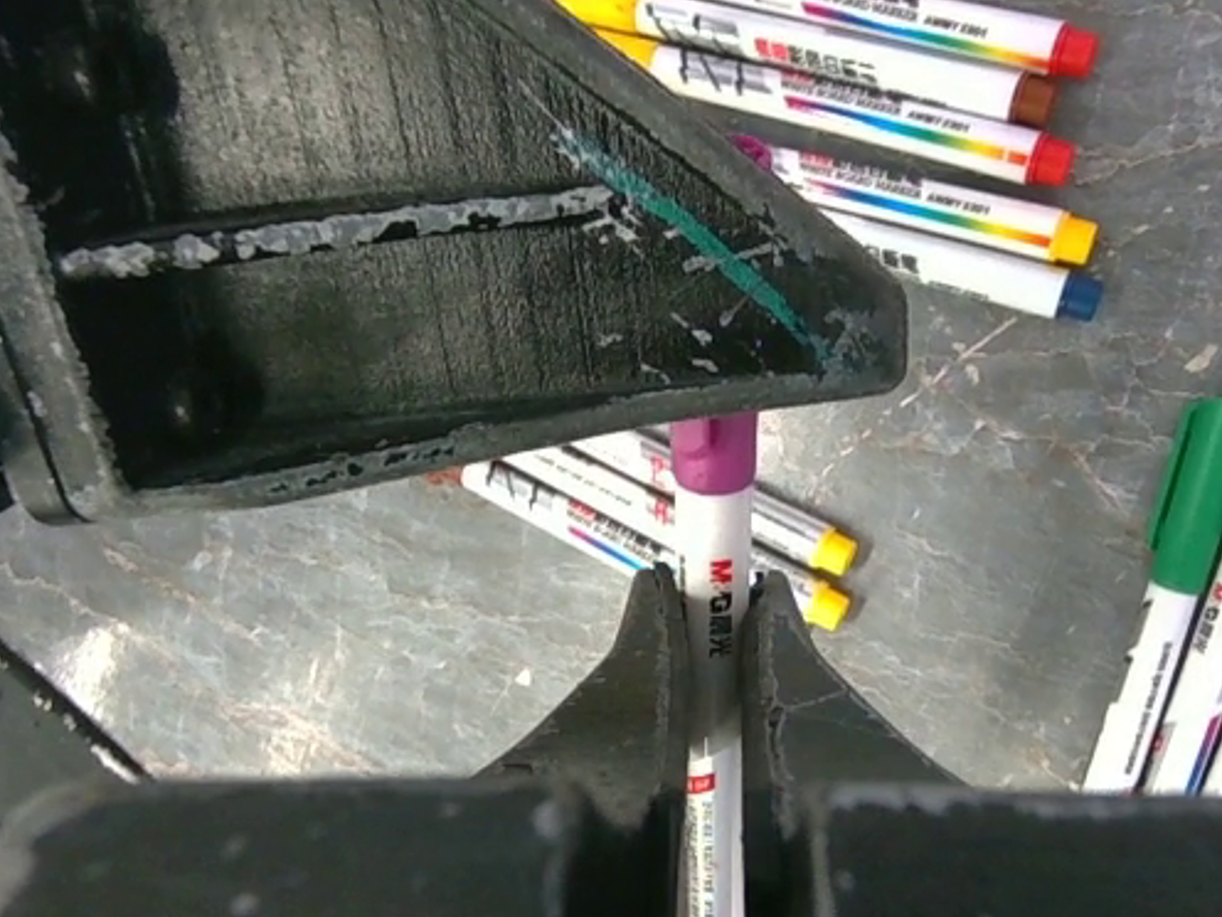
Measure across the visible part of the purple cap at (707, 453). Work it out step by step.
Real size ≈ 1.1 cm
Edges: (671, 453), (755, 453)
Apparent size = 755 − 671 = 84 px
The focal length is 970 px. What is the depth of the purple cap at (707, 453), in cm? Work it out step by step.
Distance = focal length × real size / apparent size = 970 × 1.1 / 84 = 12.7 cm
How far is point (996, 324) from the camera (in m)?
0.21
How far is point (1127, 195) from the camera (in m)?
0.20
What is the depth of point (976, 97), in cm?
20.2
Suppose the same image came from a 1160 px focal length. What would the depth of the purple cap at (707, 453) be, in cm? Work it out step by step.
Distance = focal length × real size / apparent size = 1160 × 1.1 / 84 = 15.2 cm
